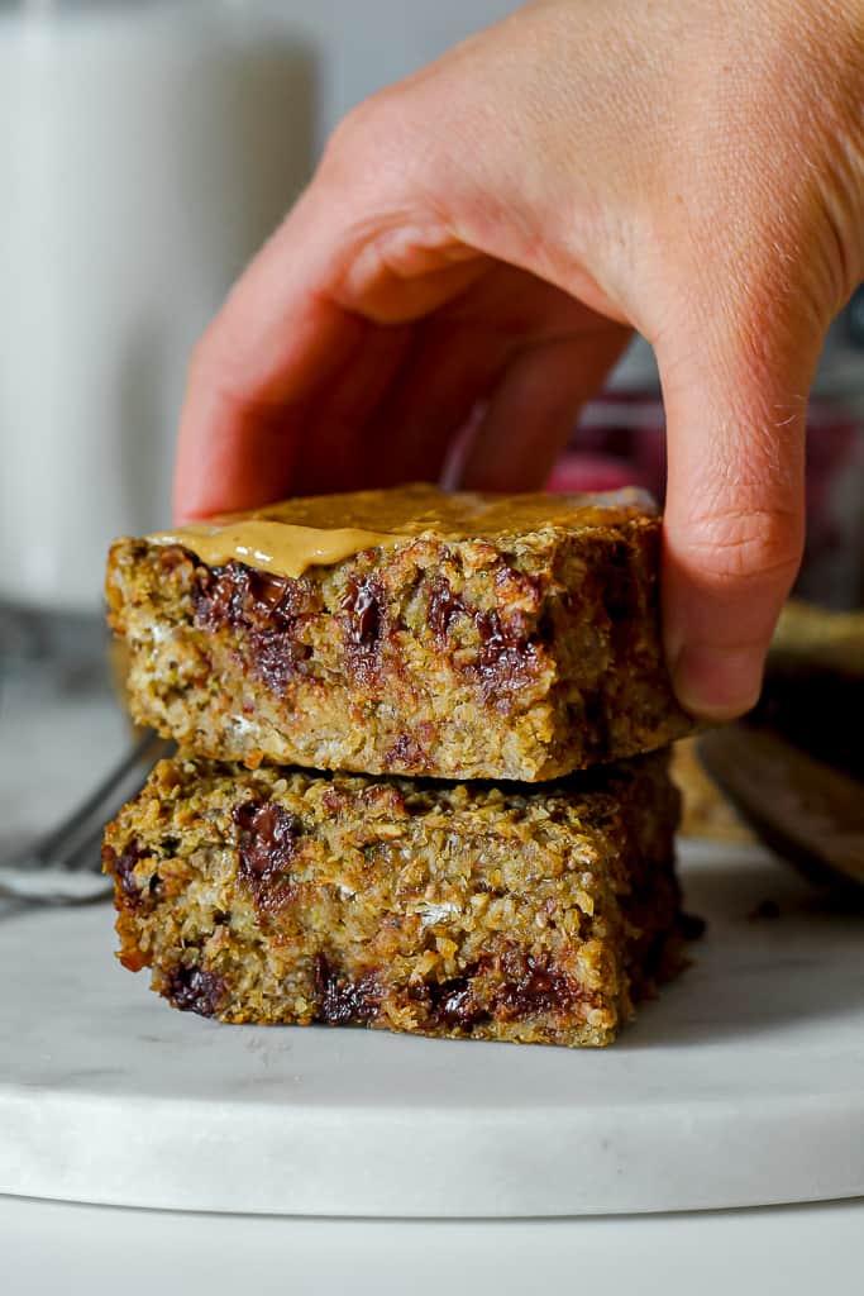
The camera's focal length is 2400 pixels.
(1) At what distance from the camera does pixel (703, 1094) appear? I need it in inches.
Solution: 11.5 inches.
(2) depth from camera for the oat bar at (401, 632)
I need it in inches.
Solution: 12.3 inches.
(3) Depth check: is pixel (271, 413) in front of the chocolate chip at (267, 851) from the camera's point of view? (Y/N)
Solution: N.
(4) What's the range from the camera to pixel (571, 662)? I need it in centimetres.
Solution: 31.2 centimetres.
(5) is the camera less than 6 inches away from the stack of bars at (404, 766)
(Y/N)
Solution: N.
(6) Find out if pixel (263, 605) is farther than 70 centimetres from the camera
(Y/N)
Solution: N.
